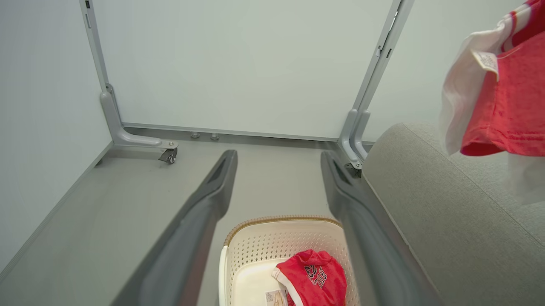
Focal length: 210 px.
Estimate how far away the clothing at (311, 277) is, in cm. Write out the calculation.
Actual size ≈ 16.3 cm
Opposite edges: (274, 277), (345, 277)
Size in pixels = 345 − 274 = 71 px
Distance = focal length × actual size ÷ size in pixels = 210 × 16.3 ÷ 71 = 48.2 cm
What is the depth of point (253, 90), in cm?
81.4
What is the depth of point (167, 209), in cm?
62.9
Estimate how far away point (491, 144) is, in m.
0.160
